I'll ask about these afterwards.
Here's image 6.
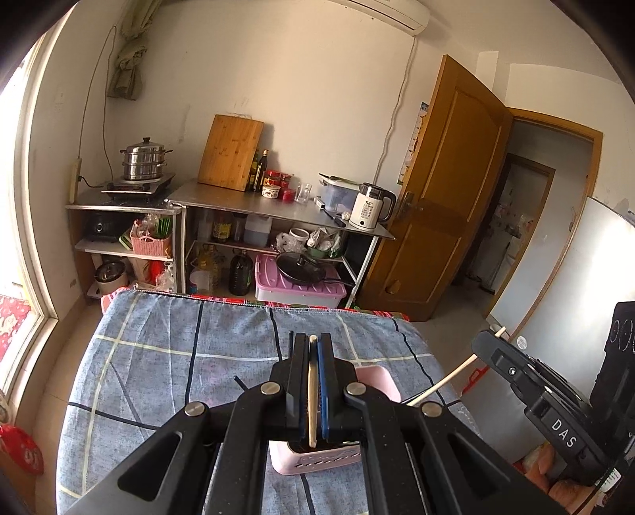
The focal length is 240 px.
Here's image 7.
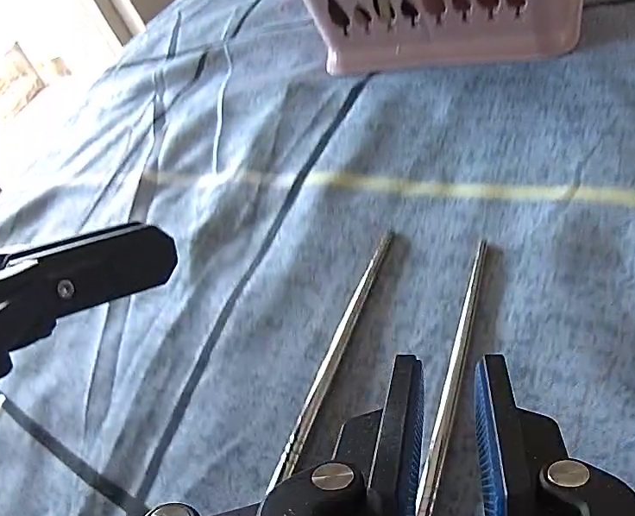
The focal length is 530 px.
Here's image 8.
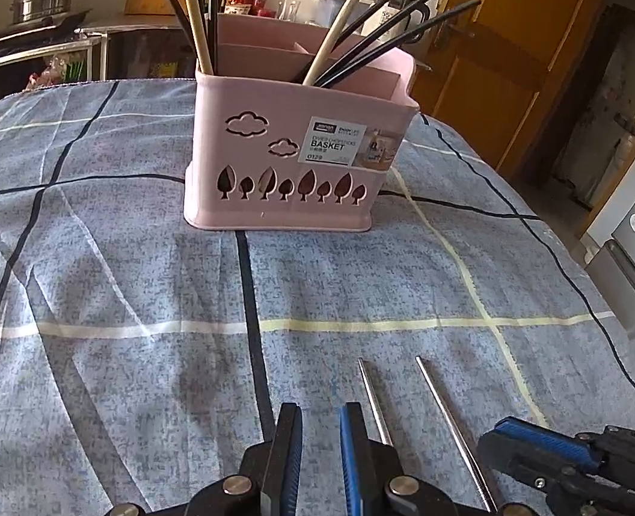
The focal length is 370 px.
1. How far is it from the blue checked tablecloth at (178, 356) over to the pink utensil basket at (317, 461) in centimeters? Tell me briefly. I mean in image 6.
Roughly 29.7 centimeters.
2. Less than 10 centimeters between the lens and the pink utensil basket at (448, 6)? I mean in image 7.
No
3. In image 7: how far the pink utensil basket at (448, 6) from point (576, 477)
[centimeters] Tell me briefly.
~23.5 centimeters
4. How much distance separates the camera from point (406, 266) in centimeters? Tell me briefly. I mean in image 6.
Approximately 161.6 centimeters.
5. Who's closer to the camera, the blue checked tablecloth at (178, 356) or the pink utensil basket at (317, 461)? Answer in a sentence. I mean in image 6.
The pink utensil basket is nearer.
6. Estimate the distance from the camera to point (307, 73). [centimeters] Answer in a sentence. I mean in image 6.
It's roughly 110.8 centimeters from the lens.
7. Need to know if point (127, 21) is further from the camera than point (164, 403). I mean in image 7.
Yes
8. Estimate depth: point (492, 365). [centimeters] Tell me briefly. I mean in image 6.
Roughly 12.5 centimeters from the viewpoint.
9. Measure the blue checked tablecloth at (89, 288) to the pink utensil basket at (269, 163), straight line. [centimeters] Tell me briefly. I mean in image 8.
roughly 13.9 centimeters
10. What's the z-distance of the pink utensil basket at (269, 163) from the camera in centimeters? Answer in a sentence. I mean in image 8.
Its depth is about 24.0 centimeters.
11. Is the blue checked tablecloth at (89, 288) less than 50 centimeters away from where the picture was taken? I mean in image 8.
Yes
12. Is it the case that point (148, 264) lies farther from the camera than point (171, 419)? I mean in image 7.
No
